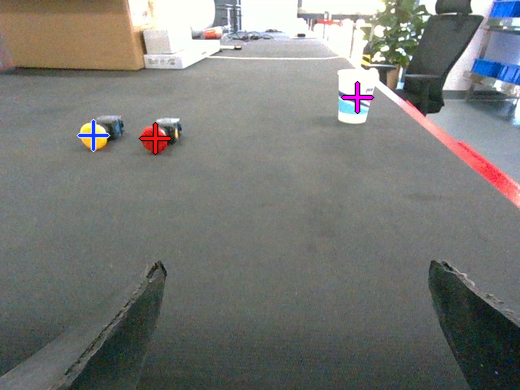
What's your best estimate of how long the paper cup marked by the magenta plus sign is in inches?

about 4.0 inches

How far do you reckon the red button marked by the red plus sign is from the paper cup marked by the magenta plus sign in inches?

about 14.9 inches

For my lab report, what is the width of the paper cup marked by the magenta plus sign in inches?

about 2.5 inches

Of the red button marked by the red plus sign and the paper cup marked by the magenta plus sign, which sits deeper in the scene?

the paper cup

